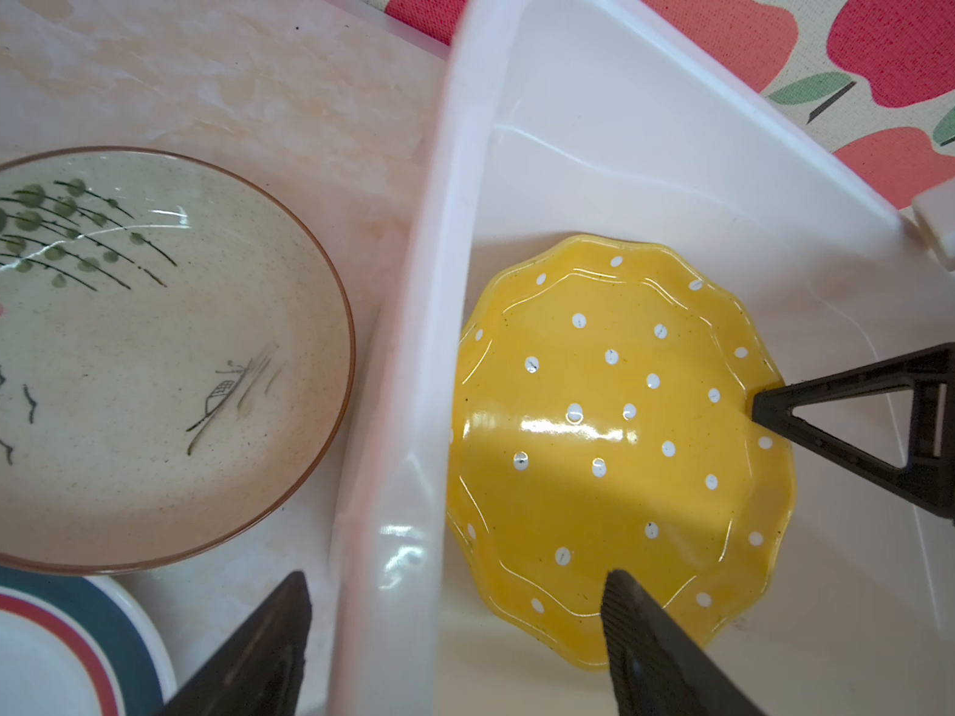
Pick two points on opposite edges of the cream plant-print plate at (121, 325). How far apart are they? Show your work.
Physical size: about 17.7 cm
Edges: (119, 148), (119, 569)
Size in pixels = 569 - 148 = 421 px
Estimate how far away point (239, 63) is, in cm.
26.1
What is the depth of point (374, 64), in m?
0.31
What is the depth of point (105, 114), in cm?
22.2
